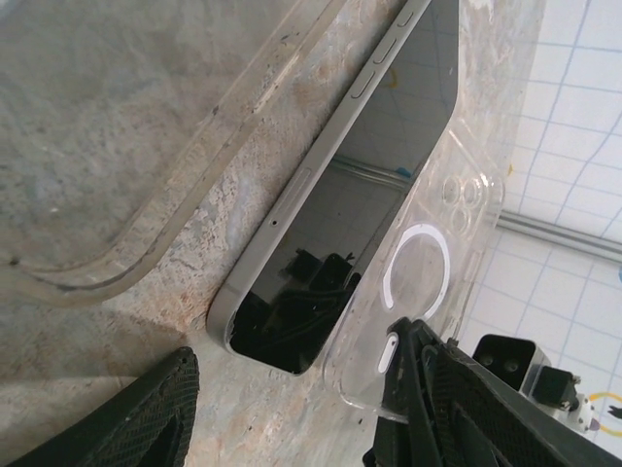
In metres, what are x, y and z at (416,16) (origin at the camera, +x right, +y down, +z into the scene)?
(0.039, -0.080, 0.138)

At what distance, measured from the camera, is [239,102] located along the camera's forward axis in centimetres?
8.2

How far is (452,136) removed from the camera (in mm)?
247

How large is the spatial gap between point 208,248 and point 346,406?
20.0 centimetres

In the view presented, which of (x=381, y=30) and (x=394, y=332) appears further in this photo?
(x=394, y=332)

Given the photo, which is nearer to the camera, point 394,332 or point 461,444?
point 461,444

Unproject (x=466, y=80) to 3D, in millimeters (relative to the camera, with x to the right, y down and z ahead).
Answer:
(95, -94, 230)

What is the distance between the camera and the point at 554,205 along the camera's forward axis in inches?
28.73

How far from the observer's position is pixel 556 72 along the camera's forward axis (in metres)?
0.48

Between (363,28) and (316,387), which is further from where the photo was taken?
(316,387)

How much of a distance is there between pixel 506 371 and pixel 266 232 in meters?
0.22

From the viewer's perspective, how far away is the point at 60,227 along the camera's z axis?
59 millimetres

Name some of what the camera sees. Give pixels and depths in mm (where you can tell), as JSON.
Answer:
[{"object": "case", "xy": [472, 208]}, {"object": "phone", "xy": [388, 185], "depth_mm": 163}]

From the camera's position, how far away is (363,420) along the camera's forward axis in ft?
1.05

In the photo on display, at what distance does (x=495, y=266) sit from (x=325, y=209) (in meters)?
0.81

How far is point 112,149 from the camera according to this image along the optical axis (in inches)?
2.45

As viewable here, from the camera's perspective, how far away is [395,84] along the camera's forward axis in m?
0.14

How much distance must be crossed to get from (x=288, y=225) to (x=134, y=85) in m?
0.05
